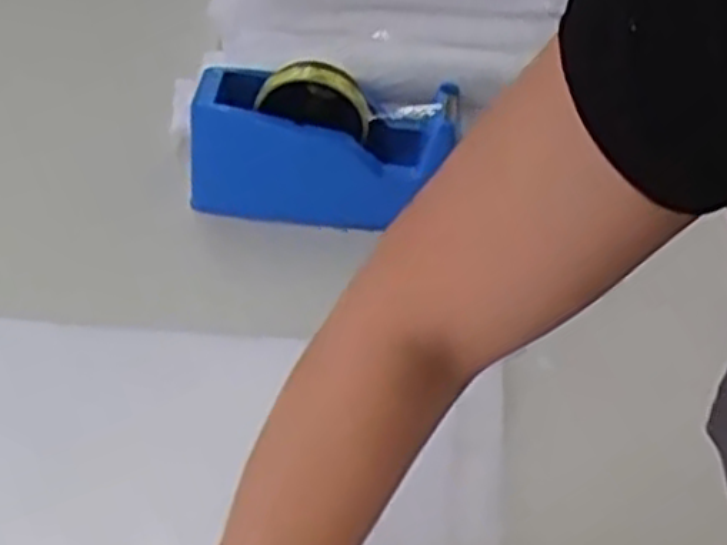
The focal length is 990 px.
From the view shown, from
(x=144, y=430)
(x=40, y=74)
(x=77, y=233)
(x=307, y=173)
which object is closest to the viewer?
(x=144, y=430)

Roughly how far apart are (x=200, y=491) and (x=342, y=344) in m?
0.331

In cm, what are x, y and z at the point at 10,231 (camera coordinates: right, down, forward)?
(-38.0, -4.4, 105.3)

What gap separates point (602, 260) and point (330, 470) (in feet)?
0.469

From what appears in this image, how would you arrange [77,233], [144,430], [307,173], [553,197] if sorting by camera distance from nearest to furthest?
[553,197] → [144,430] → [307,173] → [77,233]

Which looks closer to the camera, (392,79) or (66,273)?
(392,79)

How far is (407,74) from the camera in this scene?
0.807m

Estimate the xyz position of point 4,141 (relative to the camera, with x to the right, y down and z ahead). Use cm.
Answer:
(-67.1, -24.4, 182.6)

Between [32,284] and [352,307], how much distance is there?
2.476 ft

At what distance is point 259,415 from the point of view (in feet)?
2.274

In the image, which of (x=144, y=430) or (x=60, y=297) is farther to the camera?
(x=60, y=297)

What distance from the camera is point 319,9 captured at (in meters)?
0.837

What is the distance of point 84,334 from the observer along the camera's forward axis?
70.0 centimetres

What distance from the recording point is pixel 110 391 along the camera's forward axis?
685mm

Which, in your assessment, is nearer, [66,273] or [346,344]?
[346,344]

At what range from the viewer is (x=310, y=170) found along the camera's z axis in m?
0.760

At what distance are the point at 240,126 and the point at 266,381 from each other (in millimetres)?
197

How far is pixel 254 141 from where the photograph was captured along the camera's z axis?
0.749 m

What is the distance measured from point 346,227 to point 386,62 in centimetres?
14.6

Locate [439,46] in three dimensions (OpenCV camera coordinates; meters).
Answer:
(0.062, -0.186, 0.814)

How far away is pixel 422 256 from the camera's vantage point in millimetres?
375

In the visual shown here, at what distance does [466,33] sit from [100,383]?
1.327ft

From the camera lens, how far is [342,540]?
0.422 metres
